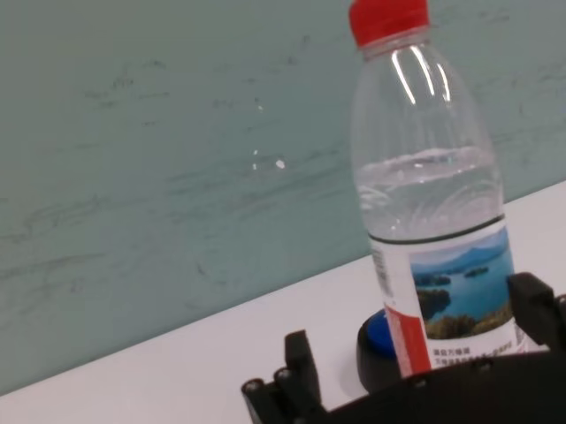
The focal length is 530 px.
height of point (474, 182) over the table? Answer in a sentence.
Measured up from the table, point (474, 182) is at 5.9 inches.
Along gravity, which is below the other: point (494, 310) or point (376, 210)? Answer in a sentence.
The one that's lower is point (494, 310).
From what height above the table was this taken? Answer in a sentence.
The camera is 8.3 inches above the table.
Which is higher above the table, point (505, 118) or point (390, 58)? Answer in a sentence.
Of point (505, 118) and point (390, 58), point (390, 58) is higher.
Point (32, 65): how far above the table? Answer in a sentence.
Measured up from the table, point (32, 65) is at 10.1 inches.
